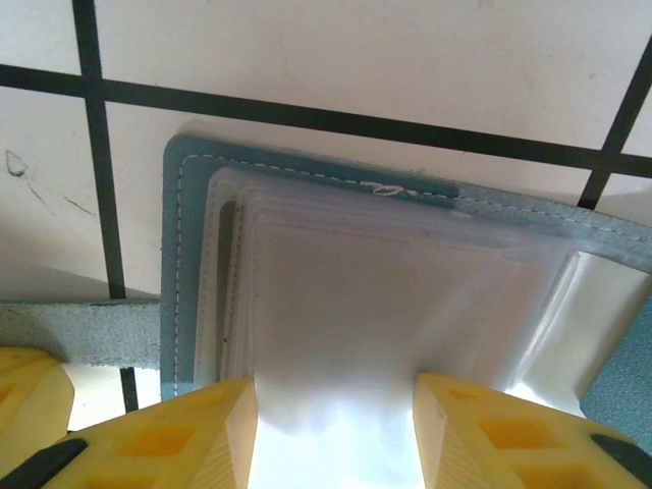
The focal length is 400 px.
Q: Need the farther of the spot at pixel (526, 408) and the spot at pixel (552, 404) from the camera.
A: the spot at pixel (552, 404)
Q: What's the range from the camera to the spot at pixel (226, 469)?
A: 7.1 centimetres
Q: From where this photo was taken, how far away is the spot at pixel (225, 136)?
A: 7.8 centimetres
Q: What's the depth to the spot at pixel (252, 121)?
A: 7.7 centimetres
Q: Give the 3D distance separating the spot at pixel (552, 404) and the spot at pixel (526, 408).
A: 2.9 centimetres
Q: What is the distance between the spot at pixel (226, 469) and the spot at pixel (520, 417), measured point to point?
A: 5.2 centimetres
